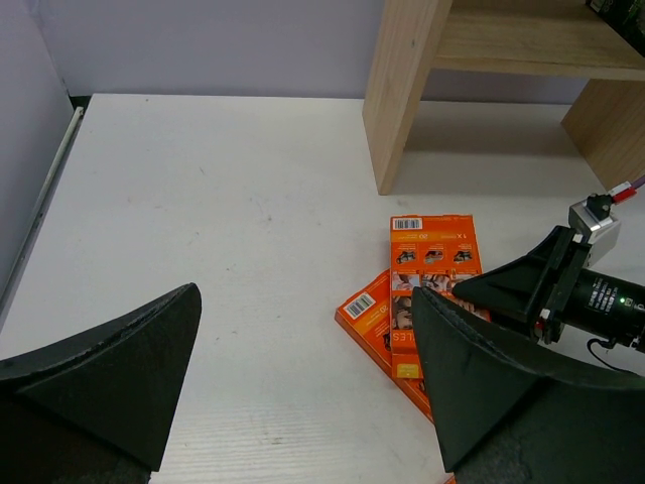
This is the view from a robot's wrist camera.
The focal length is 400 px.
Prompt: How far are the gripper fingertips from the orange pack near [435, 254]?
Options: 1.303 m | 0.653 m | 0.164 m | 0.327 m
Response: 0.327 m

